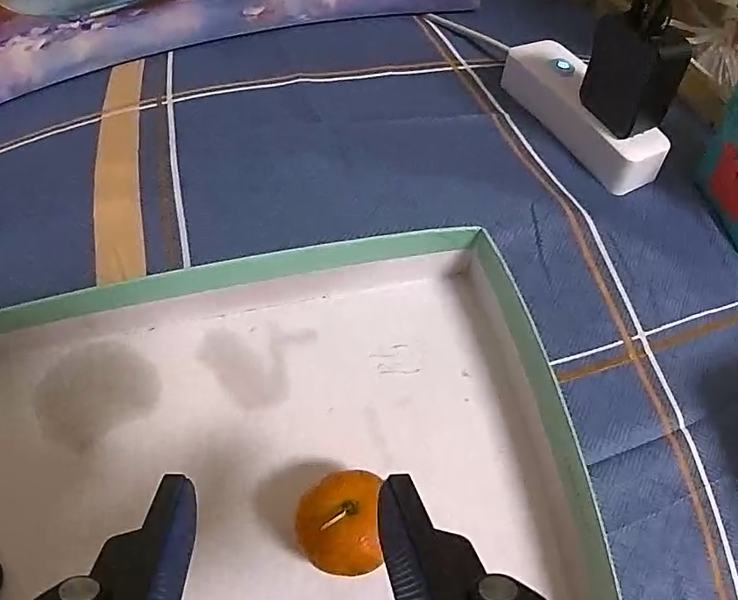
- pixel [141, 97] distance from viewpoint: 31.3cm
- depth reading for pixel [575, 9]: 43.4cm
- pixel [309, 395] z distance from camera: 20.9cm
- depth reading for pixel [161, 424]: 19.8cm
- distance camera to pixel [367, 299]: 23.5cm
